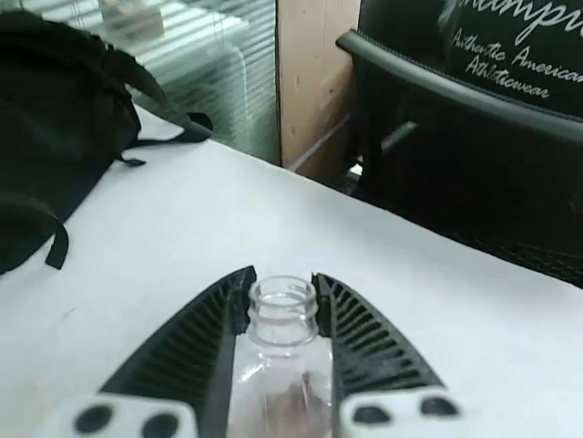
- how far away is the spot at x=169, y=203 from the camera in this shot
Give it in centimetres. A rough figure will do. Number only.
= 59
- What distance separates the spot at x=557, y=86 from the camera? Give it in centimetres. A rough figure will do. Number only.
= 74
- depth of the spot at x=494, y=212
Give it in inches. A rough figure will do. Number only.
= 23
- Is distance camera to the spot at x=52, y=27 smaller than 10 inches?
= No.
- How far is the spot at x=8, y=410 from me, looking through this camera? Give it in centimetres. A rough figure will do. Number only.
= 37
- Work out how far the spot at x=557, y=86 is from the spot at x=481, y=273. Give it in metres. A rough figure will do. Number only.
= 0.46
